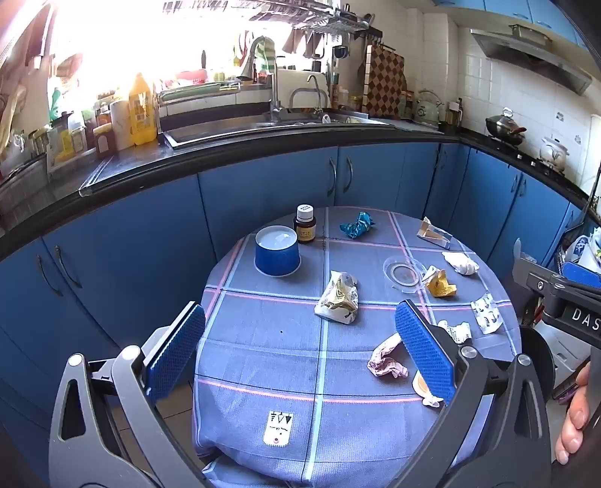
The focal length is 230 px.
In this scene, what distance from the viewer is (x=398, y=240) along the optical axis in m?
0.48

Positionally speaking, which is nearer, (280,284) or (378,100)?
(280,284)

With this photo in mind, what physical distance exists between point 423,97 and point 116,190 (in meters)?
1.81

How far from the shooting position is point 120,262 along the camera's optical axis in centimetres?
37.7

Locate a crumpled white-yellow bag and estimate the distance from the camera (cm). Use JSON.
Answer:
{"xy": [338, 298], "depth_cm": 31.6}

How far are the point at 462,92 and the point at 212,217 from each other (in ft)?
6.73

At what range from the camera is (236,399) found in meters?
0.22

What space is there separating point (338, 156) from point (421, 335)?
1.928ft

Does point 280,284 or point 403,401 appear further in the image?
point 280,284

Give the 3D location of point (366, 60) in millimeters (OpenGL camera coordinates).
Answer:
(355, 970, -923)

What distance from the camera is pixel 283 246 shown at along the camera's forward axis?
37.2 centimetres

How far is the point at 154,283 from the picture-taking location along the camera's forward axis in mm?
454

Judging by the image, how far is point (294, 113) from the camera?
3.041 feet

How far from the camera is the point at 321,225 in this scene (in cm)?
51.7

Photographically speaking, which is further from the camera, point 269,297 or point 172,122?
point 172,122

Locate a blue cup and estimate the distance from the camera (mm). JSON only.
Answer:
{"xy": [277, 250], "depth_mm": 364}

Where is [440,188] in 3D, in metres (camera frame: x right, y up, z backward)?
(0.824, 0.313, -1.160)

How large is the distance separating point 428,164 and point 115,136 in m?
1.29

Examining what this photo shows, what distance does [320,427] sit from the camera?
194 mm
